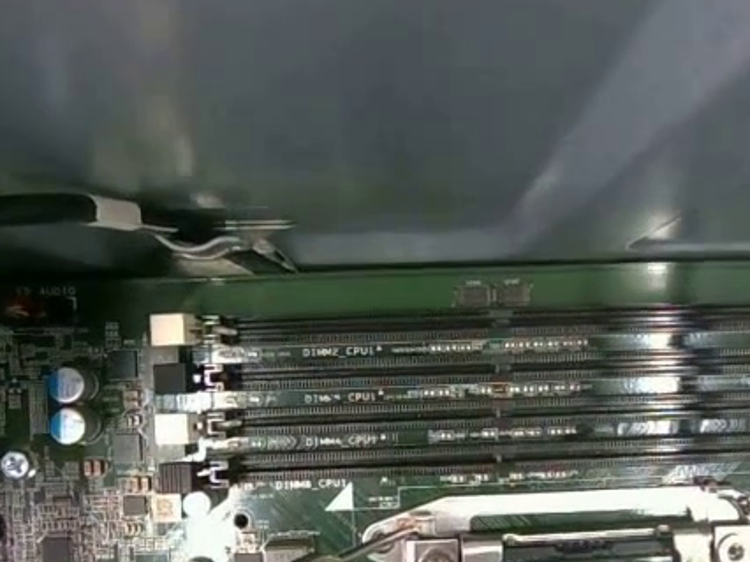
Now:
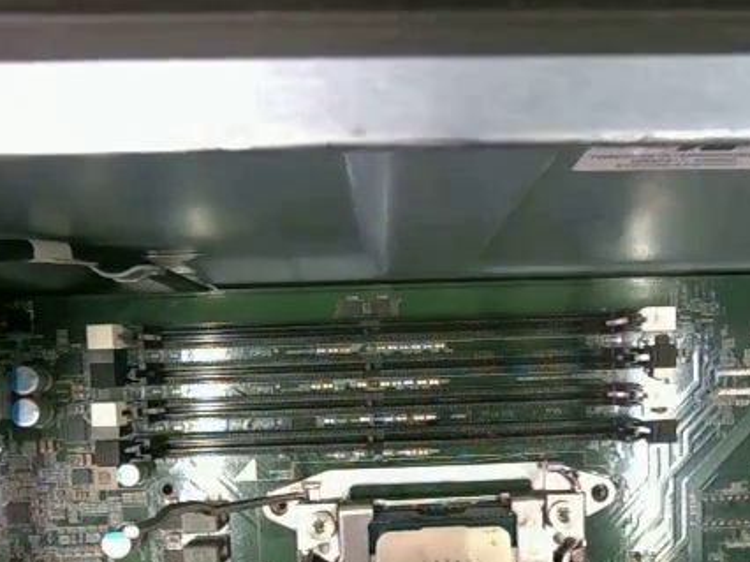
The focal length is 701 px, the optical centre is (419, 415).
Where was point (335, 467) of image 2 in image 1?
[452, 493]
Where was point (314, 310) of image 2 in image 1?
[427, 298]
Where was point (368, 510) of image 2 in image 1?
[496, 547]
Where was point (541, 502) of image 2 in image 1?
[708, 537]
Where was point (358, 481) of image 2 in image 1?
[480, 511]
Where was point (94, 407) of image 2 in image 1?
[156, 419]
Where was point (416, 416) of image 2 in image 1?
[552, 430]
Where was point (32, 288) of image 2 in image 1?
[76, 268]
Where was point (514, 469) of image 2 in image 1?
[673, 495]
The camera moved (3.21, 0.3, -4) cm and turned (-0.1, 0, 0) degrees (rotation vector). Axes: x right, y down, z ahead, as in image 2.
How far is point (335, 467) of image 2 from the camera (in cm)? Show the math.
Match in image 1: (452, 493)
Lens distortion: small
With the camera's turn undone = (452, 493) rotated by (0.1, 0, 0) degrees = (452, 492)
Disparity in x = 452 - 335 = 117 px
Pixels from centre = 452 - 419 = 33 px
Depth = (focal length * move right - pixels from centre * move ahead) / disparity = (701 * 3.21 - 33 * (-4)) / 117 = (2250.21 - (-132)) / 117 = 2382.21 / 117 = 20.4 cm
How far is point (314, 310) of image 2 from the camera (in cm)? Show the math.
Match in image 1: (427, 298)
Lens distortion: small
With the camera's turn undone = (427, 298) rotated by (0.1, 0, 0) degrees = (427, 297)
Disparity in x = 427 - 314 = 113 px
Pixels from centre = 427 - 419 = 8 px
Depth = (focal length * move right - pixels from centre * move ahead) / disparity = (701 * 3.21 - 8 * (-4)) / 113 = (2250.21 - (-32)) / 113 = 2282.21 / 113 = 20.2 cm
